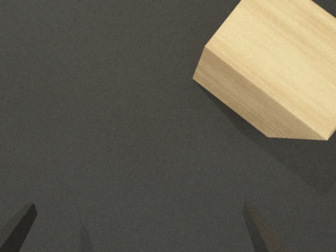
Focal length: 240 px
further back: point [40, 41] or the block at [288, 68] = Point [40, 41].
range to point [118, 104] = 13.9 centimetres.
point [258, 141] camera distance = 13.7 centimetres.
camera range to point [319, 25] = 8.4 centimetres.
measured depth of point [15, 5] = 14.1 centimetres.
